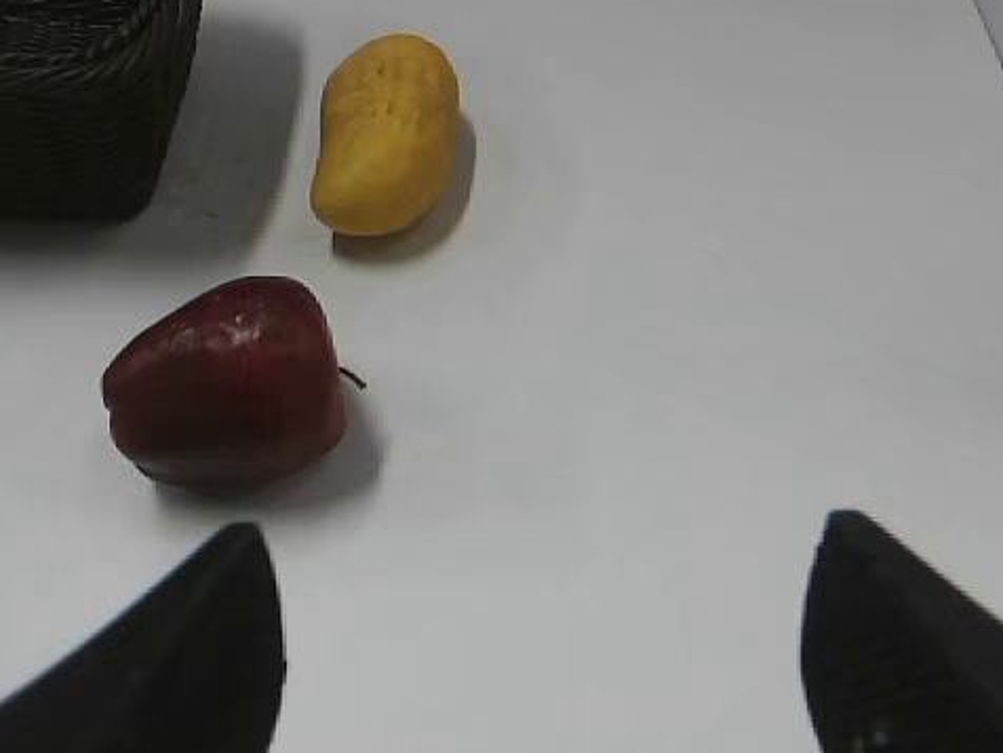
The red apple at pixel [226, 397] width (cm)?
7.8 centimetres.
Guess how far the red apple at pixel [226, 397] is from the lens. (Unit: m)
0.341 metres.
